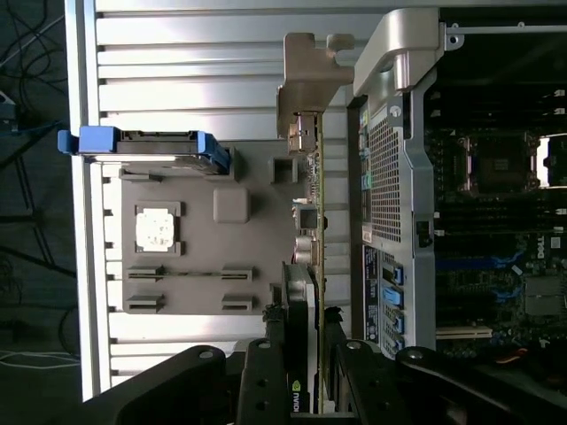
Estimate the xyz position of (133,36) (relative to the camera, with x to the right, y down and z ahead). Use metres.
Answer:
(-0.182, -0.220, 0.421)

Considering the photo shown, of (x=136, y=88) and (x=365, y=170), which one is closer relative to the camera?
(x=365, y=170)

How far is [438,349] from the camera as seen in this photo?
41.4cm

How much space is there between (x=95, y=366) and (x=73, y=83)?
350 mm

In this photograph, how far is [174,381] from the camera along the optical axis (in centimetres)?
8.6

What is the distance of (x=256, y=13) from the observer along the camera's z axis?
41.9cm

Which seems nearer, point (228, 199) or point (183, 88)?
point (228, 199)

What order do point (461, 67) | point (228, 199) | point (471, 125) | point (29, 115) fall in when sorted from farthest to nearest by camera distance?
point (29, 115) > point (471, 125) > point (461, 67) > point (228, 199)

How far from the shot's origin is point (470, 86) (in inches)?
15.93

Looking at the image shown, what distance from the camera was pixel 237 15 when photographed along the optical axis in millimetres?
419

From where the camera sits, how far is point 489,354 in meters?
0.408

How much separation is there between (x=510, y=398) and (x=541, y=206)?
1.382 ft

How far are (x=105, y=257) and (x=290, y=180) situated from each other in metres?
0.247

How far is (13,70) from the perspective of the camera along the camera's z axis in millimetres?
1233

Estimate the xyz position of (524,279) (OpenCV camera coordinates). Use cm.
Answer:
(29.0, 7.5, 41.4)

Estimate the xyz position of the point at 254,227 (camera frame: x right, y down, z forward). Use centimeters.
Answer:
(-3.4, 1.3, 42.3)

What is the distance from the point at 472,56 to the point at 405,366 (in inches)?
12.60

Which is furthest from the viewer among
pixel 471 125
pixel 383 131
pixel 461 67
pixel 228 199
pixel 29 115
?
pixel 29 115

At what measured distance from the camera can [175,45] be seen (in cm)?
42.1

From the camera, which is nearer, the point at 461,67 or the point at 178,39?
the point at 461,67

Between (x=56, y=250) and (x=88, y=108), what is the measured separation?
101.0cm

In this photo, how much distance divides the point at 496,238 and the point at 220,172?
33.1 centimetres

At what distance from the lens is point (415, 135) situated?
273 mm
